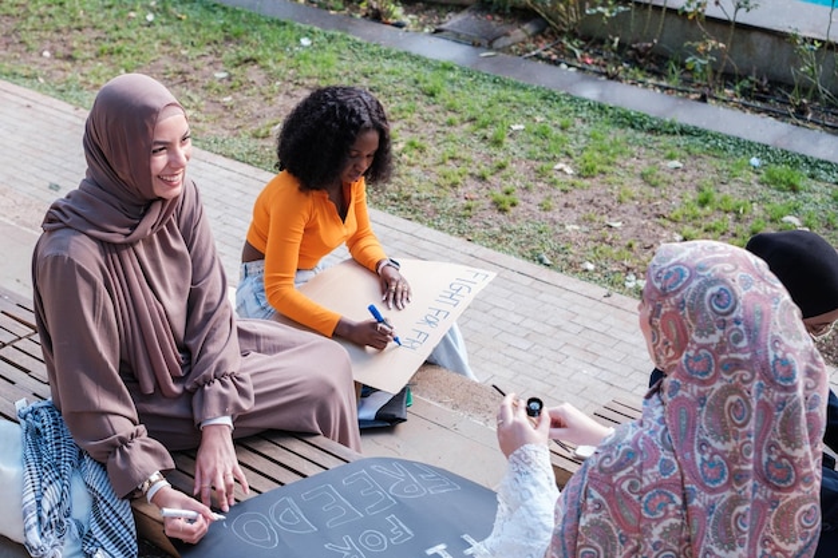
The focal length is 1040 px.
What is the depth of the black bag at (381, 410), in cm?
414.1
